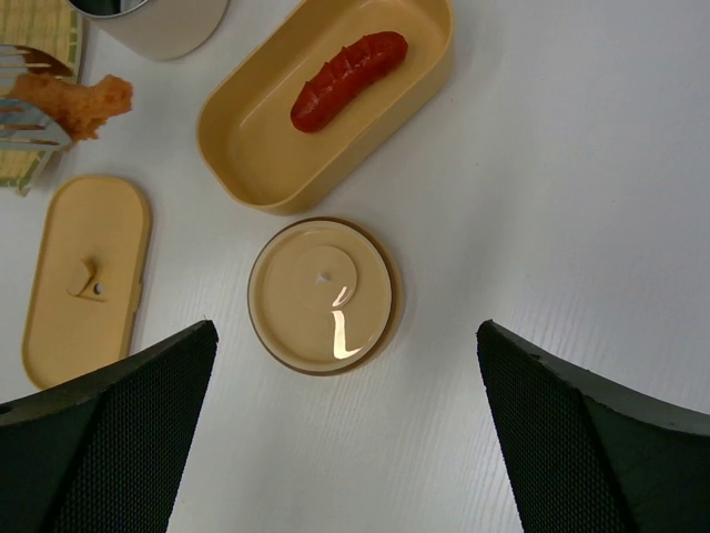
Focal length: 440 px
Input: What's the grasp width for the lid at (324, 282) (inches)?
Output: Around 4.3in.
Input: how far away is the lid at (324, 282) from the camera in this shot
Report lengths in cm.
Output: Around 30.4cm.
